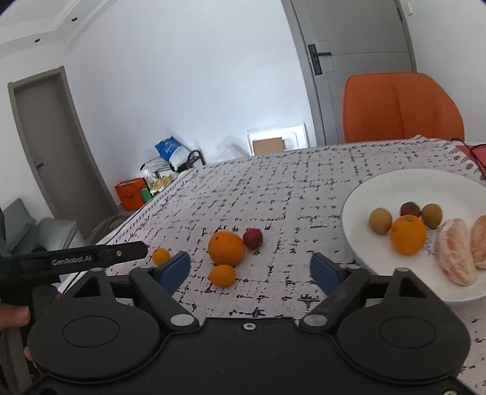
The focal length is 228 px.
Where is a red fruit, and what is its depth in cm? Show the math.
Position in the image: (253, 238)
Opposite edges: (253, 228), (253, 250)
Span in the image = 250 - 228 = 22 px
True span ≈ 2.6 cm
Depth = focal length * true span / span in the image = 228 * 2.6 / 22 = 26.9 cm
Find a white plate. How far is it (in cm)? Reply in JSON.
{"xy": [364, 189], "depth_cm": 24.2}
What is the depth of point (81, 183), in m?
2.060
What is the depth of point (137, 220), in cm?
41.3
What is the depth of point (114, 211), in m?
2.463
